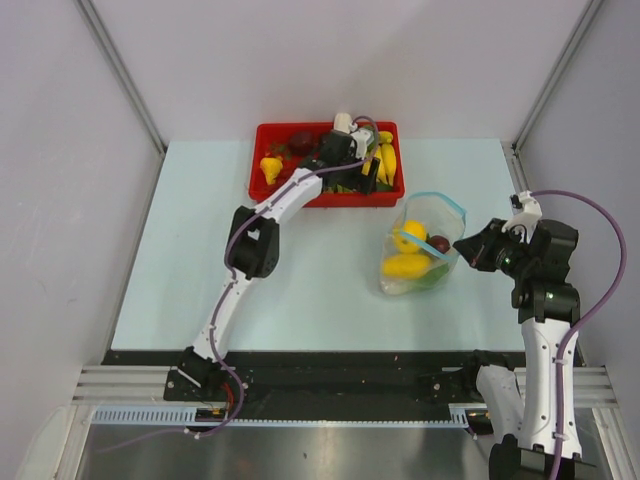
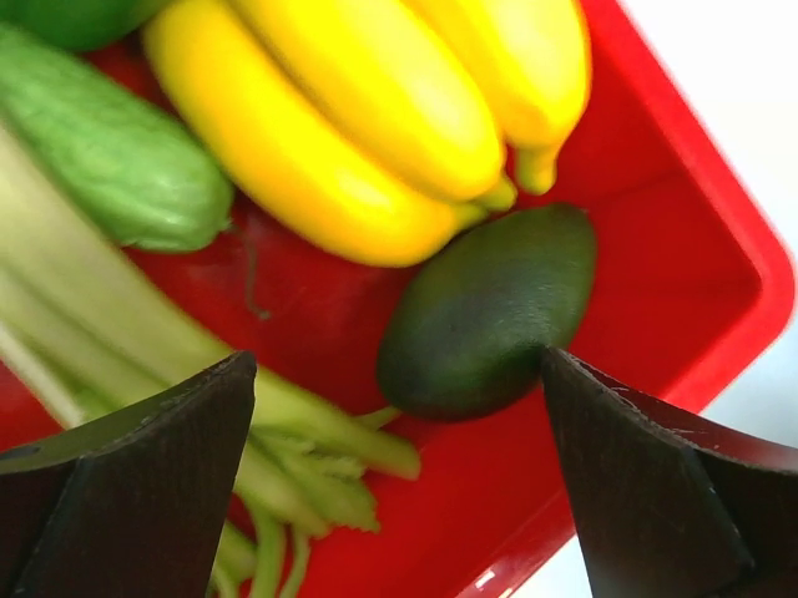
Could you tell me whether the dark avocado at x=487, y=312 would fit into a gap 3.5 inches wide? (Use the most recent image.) Yes
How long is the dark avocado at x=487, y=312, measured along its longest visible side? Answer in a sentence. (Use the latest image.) The longest visible dimension of the dark avocado at x=487, y=312 is 3.4 inches.
